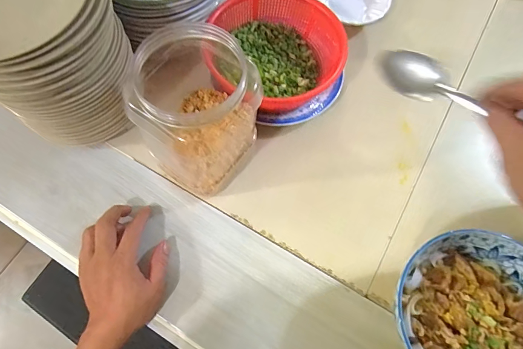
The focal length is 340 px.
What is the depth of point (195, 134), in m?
0.342
